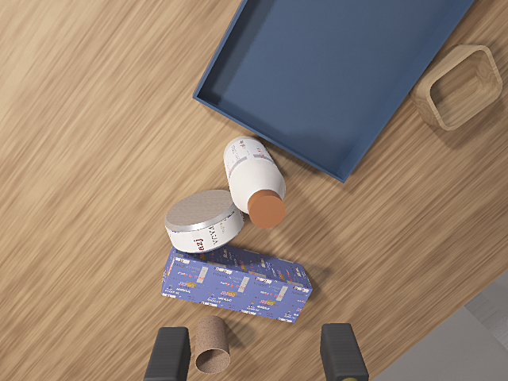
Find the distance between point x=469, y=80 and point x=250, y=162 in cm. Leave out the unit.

29

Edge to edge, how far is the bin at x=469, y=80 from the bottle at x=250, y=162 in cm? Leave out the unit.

18

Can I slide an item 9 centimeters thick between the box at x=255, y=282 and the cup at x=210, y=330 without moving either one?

no

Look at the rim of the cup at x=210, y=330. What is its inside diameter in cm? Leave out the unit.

4

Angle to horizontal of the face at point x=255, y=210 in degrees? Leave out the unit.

0

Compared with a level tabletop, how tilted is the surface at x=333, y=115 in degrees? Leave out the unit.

0

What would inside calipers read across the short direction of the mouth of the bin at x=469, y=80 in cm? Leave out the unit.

6

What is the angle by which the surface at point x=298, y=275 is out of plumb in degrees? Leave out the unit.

0

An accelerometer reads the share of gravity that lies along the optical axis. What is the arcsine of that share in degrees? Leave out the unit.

65

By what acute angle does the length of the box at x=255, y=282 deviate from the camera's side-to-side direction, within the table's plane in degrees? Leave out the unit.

22

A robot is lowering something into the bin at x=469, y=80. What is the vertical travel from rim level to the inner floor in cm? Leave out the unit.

3

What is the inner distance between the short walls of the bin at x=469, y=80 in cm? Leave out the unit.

7

